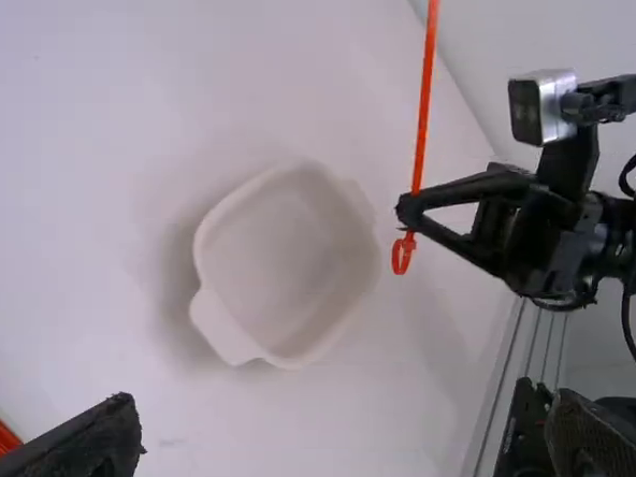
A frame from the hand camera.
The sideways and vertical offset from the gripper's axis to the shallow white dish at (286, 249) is 5.4 cm left and 9.4 cm down.
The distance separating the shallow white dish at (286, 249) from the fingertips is 31.5 cm.
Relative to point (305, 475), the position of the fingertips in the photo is higher.
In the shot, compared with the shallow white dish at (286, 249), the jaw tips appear lower.
